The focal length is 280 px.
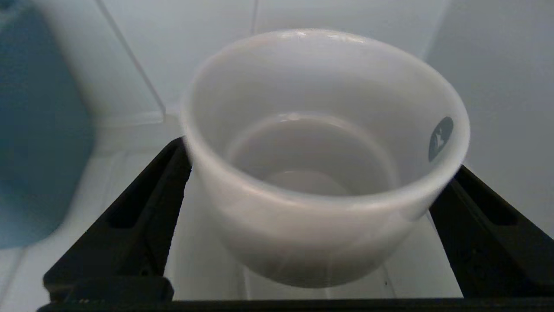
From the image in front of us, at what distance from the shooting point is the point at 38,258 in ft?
0.447

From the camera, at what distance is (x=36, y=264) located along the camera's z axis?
5.30 inches

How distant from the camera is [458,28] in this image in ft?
0.516

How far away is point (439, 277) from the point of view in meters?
0.121

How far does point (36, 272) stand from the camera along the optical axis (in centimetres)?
13.3

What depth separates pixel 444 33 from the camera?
16.2 cm

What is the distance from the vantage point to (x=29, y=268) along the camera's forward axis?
0.437 feet

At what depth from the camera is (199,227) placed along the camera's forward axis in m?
0.137

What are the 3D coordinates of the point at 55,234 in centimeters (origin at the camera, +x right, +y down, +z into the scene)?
(-11.6, 4.1, 14.6)

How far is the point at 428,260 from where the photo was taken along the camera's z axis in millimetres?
126
